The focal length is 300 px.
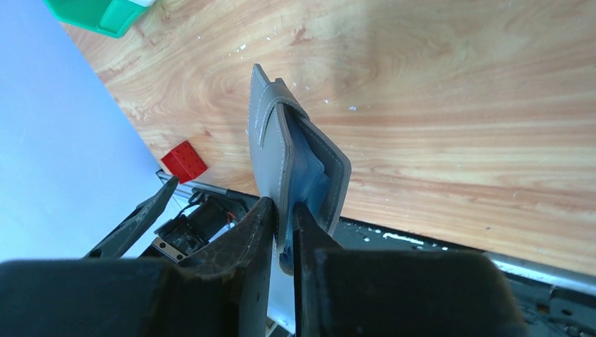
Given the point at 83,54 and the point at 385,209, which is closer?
the point at 385,209

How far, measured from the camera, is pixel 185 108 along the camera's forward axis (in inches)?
17.86

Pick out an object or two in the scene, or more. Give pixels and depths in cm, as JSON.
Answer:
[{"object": "card holder", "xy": [267, 140], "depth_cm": 16.1}]

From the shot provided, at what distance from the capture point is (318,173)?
0.455ft

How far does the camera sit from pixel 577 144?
0.163 metres

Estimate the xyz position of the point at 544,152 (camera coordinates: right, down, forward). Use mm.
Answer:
(148, -8, 176)

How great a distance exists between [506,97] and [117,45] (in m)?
0.535

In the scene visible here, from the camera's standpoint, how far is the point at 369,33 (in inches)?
7.95

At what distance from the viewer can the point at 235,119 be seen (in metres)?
0.380

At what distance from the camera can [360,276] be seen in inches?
1.27

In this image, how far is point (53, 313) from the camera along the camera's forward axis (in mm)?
30

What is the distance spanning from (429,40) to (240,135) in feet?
0.872

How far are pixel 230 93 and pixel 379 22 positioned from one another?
0.205 metres

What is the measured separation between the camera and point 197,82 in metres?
0.387

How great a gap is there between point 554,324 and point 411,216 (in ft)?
0.443

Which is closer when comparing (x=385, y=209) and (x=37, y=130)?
(x=385, y=209)

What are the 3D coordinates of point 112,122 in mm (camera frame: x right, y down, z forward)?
(-437, -106, 716)

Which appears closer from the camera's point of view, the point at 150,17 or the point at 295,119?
the point at 295,119
